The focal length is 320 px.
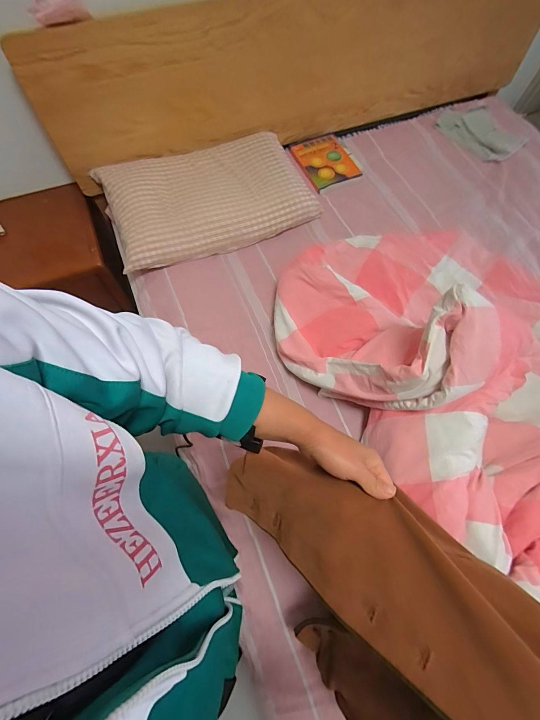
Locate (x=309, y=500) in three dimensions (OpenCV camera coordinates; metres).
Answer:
(0.047, 0.167, 0.383)

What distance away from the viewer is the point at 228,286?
1.076 m

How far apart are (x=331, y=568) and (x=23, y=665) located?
292 millimetres

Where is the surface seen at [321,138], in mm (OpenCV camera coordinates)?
(209, -892, 1297)

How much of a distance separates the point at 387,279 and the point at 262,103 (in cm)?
79.7

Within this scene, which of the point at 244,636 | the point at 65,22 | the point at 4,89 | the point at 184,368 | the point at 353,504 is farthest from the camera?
the point at 4,89

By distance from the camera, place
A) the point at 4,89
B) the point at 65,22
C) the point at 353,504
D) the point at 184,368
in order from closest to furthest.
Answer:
the point at 184,368, the point at 353,504, the point at 65,22, the point at 4,89

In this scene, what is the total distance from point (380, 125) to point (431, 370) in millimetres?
1334

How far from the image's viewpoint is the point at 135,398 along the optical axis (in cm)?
25.3

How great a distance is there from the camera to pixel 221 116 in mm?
1141

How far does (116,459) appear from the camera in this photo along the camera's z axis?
196mm

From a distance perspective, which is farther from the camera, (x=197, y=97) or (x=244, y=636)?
(x=197, y=97)

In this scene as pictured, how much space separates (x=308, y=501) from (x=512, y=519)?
1.971 feet

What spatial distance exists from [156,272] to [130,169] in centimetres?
36.9

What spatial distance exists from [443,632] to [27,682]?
310 mm

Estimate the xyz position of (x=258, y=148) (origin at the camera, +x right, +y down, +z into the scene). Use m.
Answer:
(-0.042, -0.778, 1.189)

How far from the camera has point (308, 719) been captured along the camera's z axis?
690 mm

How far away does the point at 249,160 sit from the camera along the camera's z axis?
1.178 metres

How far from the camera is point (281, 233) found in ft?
3.717

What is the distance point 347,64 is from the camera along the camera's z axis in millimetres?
1157

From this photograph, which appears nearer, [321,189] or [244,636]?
[244,636]

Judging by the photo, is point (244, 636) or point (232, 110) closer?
point (244, 636)

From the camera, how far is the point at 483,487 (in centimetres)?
68.6
